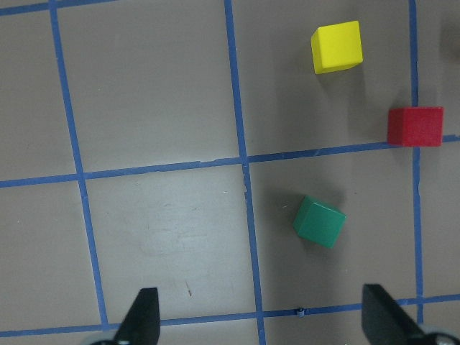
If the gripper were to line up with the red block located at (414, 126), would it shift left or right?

right

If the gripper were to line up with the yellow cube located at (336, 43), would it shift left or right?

right

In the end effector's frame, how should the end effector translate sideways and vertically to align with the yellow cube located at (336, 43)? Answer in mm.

right: 111 mm / up: 186 mm

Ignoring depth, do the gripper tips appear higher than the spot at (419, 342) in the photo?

yes

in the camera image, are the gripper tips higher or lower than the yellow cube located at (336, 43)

lower

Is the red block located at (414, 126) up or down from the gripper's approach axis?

up

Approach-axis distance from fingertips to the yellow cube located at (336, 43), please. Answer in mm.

267 mm

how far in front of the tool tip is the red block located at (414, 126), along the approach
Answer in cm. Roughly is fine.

27 cm

